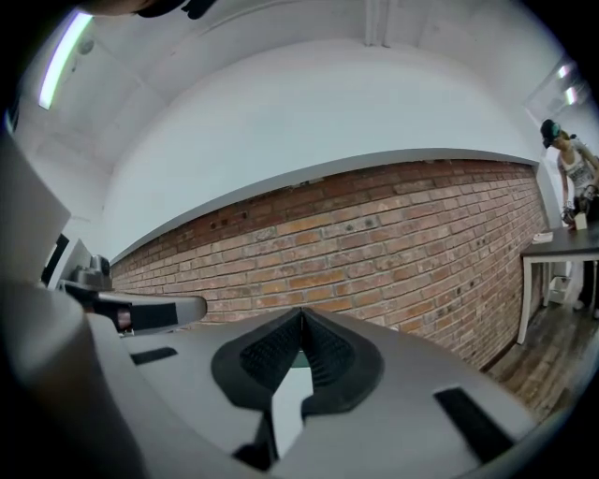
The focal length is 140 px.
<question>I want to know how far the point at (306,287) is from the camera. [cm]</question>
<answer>56.2 centimeters.</answer>
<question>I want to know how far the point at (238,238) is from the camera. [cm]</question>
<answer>64.0 centimeters.</answer>
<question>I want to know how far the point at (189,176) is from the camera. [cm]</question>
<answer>58.3 centimeters.</answer>
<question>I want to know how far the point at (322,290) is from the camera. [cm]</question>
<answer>55.0 centimeters.</answer>
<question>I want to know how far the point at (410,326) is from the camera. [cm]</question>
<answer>46.6 centimeters.</answer>
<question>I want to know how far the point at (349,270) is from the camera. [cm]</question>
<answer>54.2 centimeters.</answer>
